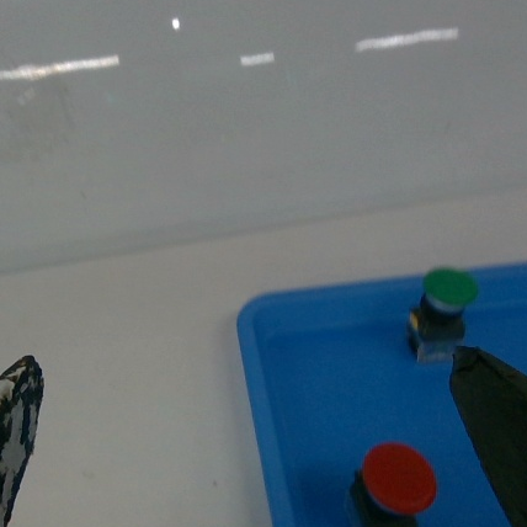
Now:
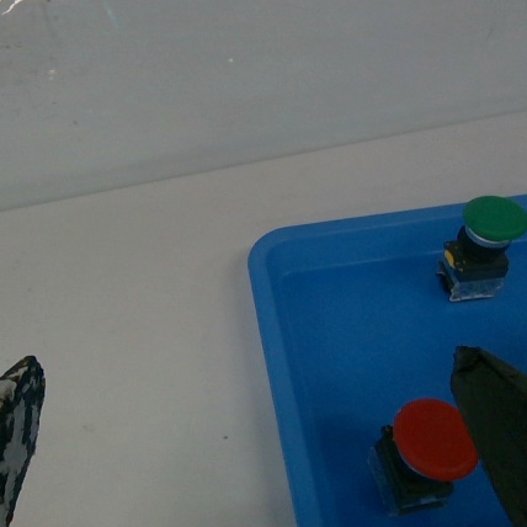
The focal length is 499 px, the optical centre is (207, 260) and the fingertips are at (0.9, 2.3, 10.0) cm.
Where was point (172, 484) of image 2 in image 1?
out of view
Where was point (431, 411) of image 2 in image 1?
[395, 454]
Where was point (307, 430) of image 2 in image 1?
[289, 476]
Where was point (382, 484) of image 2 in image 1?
[357, 526]
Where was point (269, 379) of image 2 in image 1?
[254, 430]
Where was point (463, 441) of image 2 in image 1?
[422, 479]
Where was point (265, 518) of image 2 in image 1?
out of view
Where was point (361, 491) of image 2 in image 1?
out of view
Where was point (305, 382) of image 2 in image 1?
[288, 432]
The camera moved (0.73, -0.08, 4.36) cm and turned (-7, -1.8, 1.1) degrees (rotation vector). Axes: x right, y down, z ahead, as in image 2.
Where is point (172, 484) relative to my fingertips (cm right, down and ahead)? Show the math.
Same point in image 1: out of view, so can't triangulate
Estimated depth ≈ 29.7 cm
Right of the camera = (x - centre x) · depth / focal length = (172 - 207) · 29.7 / 499 = -2.1 cm
Down from the camera = (y - centre y) · depth / focal length = (484 - 260) · 29.7 / 499 = 13.3 cm
From the fingertips = (right, down, depth) - fingertips = (-2.1, 13.3, 29.7) - (0.9, 2.3, 10.0) = (-3.0, 11.0, 19.7) cm
Between the fingers? no
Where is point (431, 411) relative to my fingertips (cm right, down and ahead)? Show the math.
Same point in image 1: (395, 454)
Lens distortion: small
Without the rotation = (395, 454) rotated by (7, 1.8, -1.1) degrees = (409, 385)
Disparity in y = 385 - 411 = -26 px
Pixels from centre = 385 - 260 = 125 px
Depth = (focal length · move down - pixels from centre · move ahead) / disparity = (499 · (-0.08) - 125 · 4.36) / (-26) = (-39.92 - 545) / (-26) = -584.92 / (-26) = 22.5 cm
Right of the camera = (x - centre x) · depth / focal length = (431 - 207) · 22.5 / 499 = 10.1 cm
Down from the camera = (y - centre y) · depth / focal length = (411 - 260) · 22.5 / 499 = 6.8 cm
From the fingertips = (right, down, depth) - fingertips = (10.1, 6.8, 22.5) - (0.9, 2.3, 10.0) = (9.2, 4.5, 12.5) cm
Between the fingers? no
